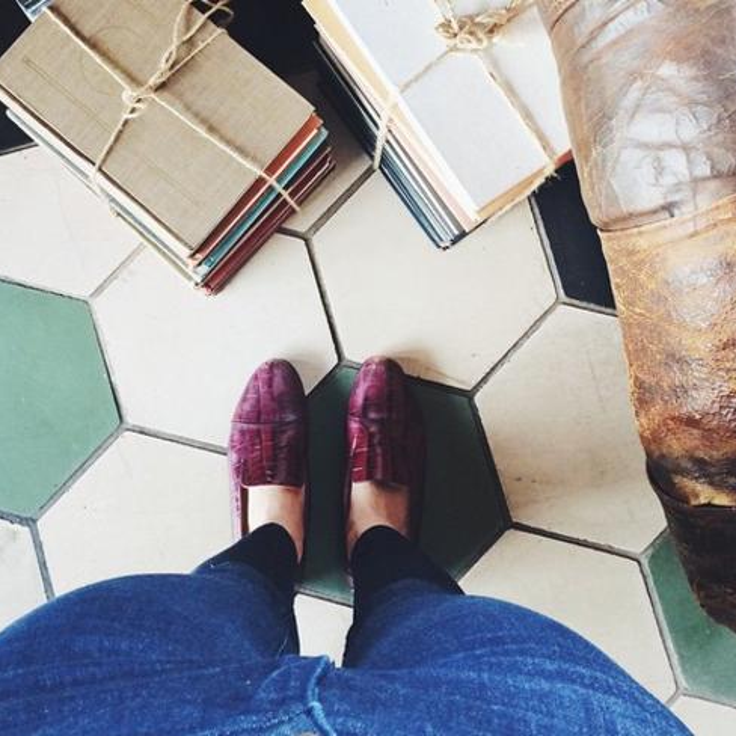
The width of the burgundy leather loafer located at (386, 436) is 0.3 ft.
Taking depth into account, the hexagonal floor tile located at (570, 433) and the burgundy leather loafer located at (386, 436) are 0.7 ft apart.
